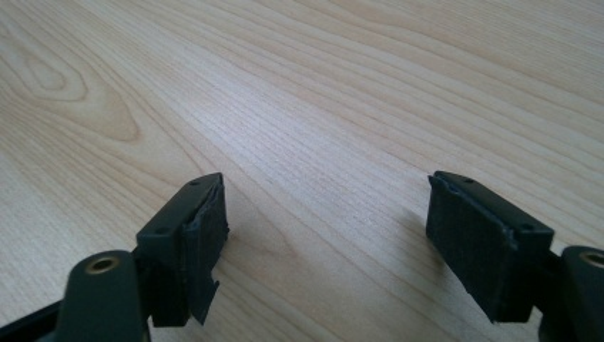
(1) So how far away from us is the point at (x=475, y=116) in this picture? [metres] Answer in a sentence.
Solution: The range from the camera to the point at (x=475, y=116) is 0.161 m.
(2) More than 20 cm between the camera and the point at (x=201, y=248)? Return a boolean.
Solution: False
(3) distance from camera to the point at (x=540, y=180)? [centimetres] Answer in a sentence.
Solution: Seen from the camera, the point at (x=540, y=180) lies at a depth of 14.5 cm.
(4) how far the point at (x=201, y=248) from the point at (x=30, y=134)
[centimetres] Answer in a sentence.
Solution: The distance separating the point at (x=201, y=248) and the point at (x=30, y=134) is roughly 13.5 cm.
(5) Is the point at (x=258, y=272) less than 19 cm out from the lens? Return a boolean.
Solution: True
